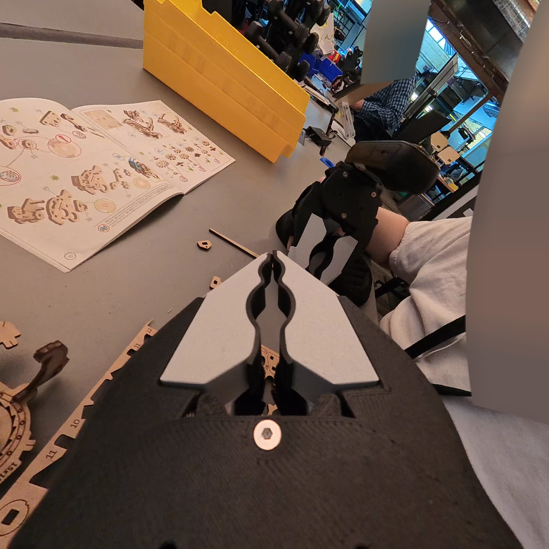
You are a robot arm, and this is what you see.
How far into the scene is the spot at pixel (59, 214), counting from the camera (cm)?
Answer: 18.0 centimetres or so.
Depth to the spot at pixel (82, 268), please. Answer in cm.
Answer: The spot at pixel (82, 268) sits about 17.2 centimetres away.
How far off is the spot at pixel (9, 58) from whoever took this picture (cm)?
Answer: It's roughly 24.3 centimetres from the lens.
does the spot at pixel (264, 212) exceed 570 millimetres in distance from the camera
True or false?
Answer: false
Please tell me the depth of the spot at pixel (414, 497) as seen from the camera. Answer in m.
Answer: Maybe 0.042 metres.
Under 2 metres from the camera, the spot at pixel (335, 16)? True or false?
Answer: false
